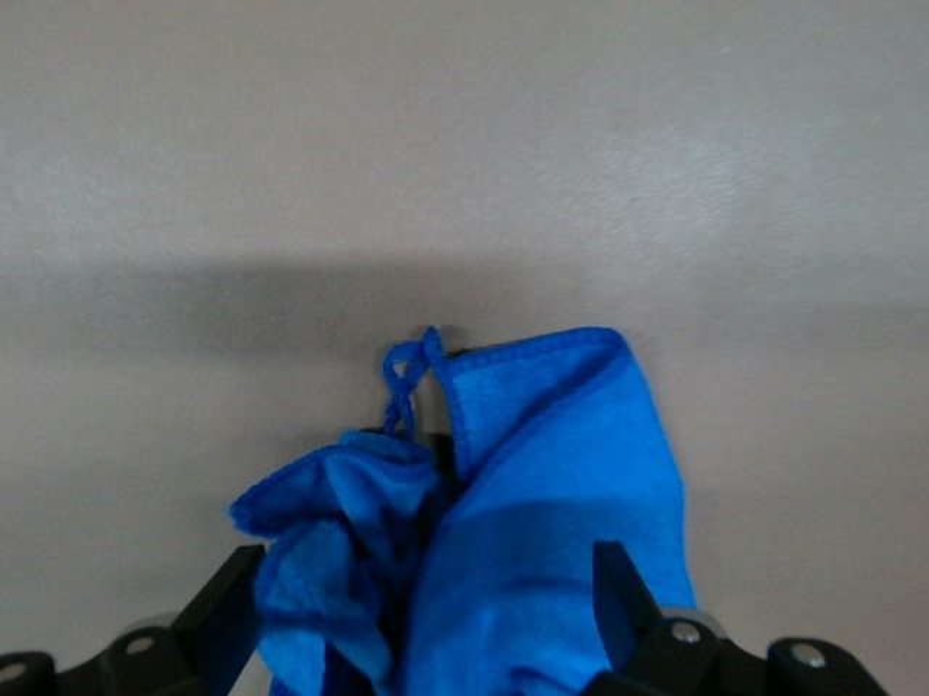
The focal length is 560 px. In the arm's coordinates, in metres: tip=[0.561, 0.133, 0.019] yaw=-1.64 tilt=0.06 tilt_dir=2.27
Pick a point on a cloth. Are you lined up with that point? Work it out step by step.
Cloth: at (414, 580)
Spot straight below the gripper: (431, 554)
Gap right in the picture: about -0.005 m
Gap up in the picture: about -0.005 m
Picture right, in the arm's axes = (cos(yaw), sin(yaw)) = (cos(-1.64), sin(-1.64)) = (-0.069, -0.998)
Picture up, in the arm's axes = (-sin(yaw), cos(yaw)) = (0.998, -0.069)
Move = gap right * picture right + gap up * picture up = -0.005 * (-0.069, -0.998) + (-0.005) * (0.998, -0.069) = (-0.005, 0.005) m
New position = tip + move = (0.561, 0.133) + (-0.005, 0.005) = (0.556, 0.138) m
Length of the move = sqrt((-0.005)^2 + 0.005^2) = 0.007 m
Lined up (within 0.02 m)? 0.007 < 0.02, so yes
